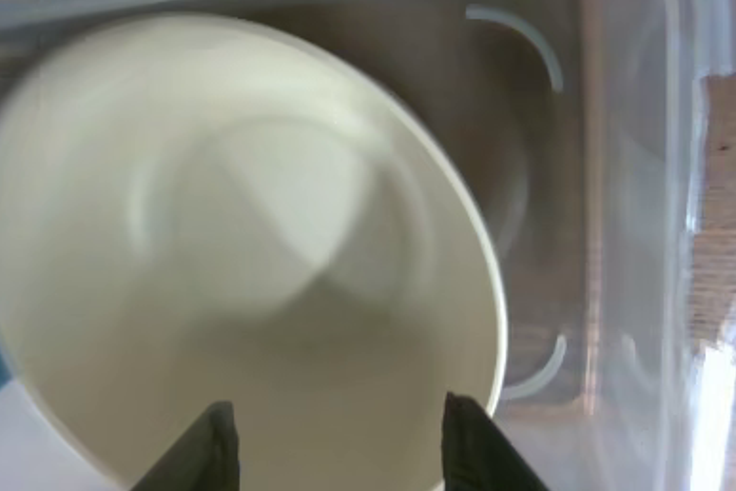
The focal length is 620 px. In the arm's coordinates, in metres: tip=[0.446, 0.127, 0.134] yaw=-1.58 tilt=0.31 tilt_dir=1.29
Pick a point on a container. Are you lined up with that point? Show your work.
Container: at (539, 12)
Going straight down, the gripper lands at: (441, 180)
Error right in the image ≈ 0.026 m
Error up in the image ≈ 0.057 m
Image right, in the arm's axes = (cos(yaw), sin(yaw)) = (cos(-1.58), sin(-1.58)) = (-0.009, -1.000)
Image up, in the arm's axes = (-sin(yaw), cos(yaw)) = (1.000, -0.009)
Move = error right × image right + error up × image up = 0.026 × (-0.009, -1.000) + 0.057 × (1.000, -0.009) = (0.057, -0.027) m
Goal = tip + move = (0.446, 0.127) + (0.057, -0.027) = (0.503, 0.100) m
Length of the move = √(0.057² + (-0.027)²) = 0.063 m
Lined up (within 0.02 m)? 0.063 ≥ 0.02, so no
